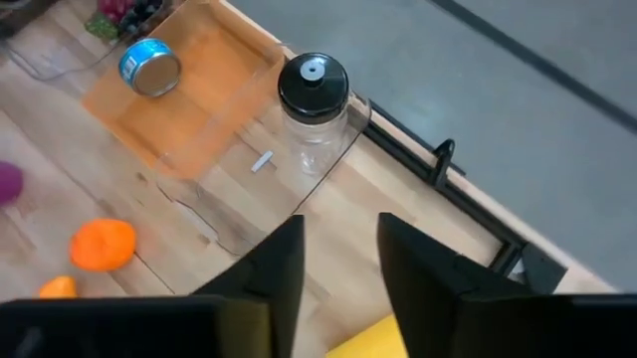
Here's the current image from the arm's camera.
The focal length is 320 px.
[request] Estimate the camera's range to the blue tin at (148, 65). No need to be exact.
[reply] 46 cm from the camera.
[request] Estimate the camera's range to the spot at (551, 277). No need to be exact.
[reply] 43 cm from the camera.
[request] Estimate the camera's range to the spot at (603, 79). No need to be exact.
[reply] 150 cm from the camera.
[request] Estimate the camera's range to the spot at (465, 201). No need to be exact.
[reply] 46 cm from the camera.
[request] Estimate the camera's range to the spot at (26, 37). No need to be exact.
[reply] 56 cm from the camera.
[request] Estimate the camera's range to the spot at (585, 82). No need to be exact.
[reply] 149 cm from the camera.
